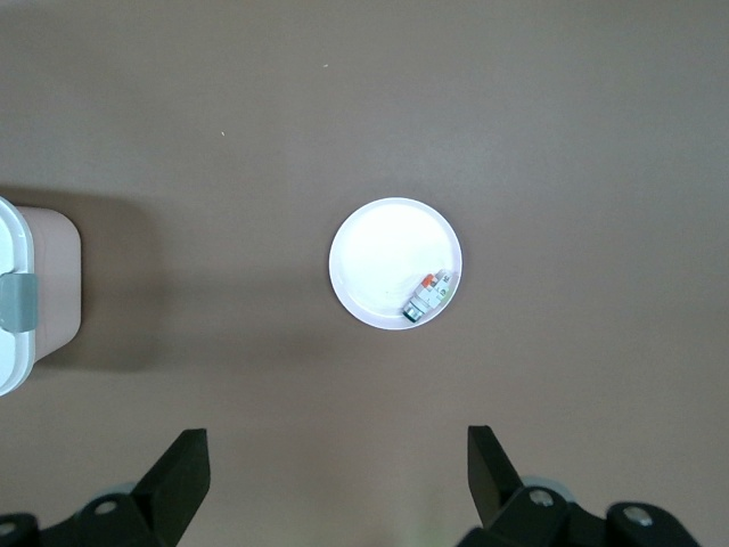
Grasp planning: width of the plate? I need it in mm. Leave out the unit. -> 184
